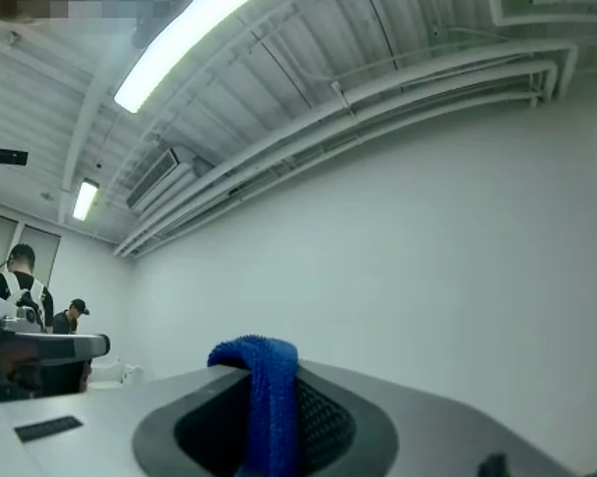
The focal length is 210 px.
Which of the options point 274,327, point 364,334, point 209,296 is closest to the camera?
point 364,334

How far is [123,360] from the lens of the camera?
248.4cm

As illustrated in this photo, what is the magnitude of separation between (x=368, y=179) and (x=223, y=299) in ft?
5.125

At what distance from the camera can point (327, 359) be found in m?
1.181

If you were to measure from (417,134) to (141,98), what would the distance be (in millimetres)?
1836

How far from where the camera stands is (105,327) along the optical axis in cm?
241.9

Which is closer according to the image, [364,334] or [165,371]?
[364,334]

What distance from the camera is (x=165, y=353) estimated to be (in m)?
2.005

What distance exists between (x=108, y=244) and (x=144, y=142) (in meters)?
2.653

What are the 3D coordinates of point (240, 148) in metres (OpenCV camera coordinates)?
(-0.530, -0.864, 1.881)

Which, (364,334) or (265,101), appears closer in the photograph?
(364,334)

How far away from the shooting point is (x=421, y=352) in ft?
3.115

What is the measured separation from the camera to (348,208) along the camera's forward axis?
147.5 centimetres

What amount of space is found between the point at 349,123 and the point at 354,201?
0.520 meters

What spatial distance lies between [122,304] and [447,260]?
4.397 metres

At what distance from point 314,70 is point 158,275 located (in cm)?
304.1

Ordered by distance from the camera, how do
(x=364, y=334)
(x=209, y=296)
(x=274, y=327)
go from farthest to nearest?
(x=209, y=296) → (x=274, y=327) → (x=364, y=334)

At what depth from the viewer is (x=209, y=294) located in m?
1.897

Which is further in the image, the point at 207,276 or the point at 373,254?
the point at 207,276

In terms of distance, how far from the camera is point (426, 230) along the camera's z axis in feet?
3.802

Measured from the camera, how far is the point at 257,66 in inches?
48.23

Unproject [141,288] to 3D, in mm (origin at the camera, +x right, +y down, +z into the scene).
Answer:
(-2574, 789, 2830)

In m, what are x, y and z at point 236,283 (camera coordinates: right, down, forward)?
(-0.545, 0.400, 1.770)
